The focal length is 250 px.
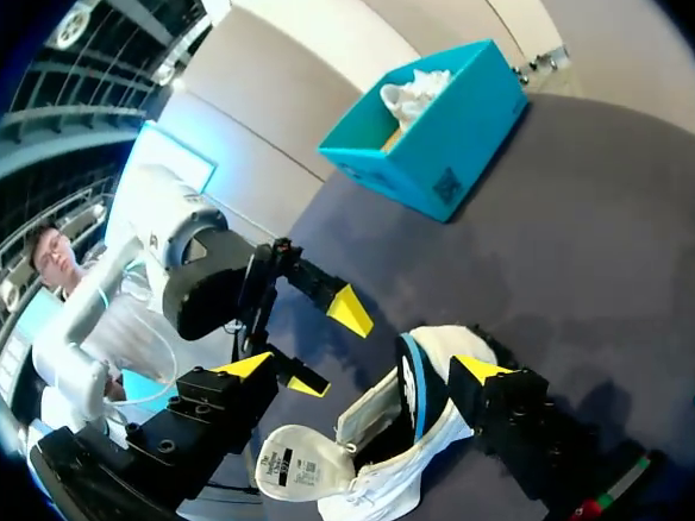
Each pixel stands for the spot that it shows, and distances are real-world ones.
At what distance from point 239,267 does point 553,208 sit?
0.34 metres

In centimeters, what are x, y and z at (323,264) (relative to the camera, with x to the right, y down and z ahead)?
(-5.5, 0.9, 56.7)

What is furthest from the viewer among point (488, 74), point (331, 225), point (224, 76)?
point (224, 76)

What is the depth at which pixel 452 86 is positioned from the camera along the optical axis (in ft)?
0.82

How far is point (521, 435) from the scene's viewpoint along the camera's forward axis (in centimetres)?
4.1

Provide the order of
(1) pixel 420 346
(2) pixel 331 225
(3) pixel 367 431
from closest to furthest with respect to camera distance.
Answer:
(1) pixel 420 346
(3) pixel 367 431
(2) pixel 331 225

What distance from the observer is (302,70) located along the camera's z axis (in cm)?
120.8

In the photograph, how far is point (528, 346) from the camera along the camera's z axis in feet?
0.61

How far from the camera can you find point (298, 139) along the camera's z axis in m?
1.61

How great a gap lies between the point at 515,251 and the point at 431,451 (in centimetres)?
22.6

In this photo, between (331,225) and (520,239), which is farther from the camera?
(331,225)

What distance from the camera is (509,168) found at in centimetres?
29.0

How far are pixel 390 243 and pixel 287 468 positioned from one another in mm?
360

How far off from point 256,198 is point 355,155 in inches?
61.04

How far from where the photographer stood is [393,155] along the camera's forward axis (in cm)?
27.1

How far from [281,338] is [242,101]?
5.237 ft

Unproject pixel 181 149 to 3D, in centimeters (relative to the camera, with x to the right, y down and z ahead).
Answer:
(-106.2, -70.5, 122.1)

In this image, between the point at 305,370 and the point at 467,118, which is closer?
the point at 305,370

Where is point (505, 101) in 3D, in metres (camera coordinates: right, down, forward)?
(0.247, -0.259, 0.283)

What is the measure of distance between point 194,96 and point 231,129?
0.42 meters

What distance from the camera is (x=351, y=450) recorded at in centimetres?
18.1

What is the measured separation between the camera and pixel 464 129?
0.28m
